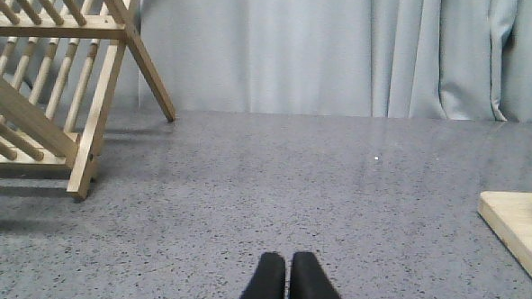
The wooden drying rack at pixel (67,68) - right of the hand or not? Reply YES or NO.
Answer: NO
How far in front of the end effector tip, along its axis, is the wooden drying rack at pixel (67,68) in cm? A rough figure will do. Say it as you would aloud.
Answer: thirty-seven centimetres
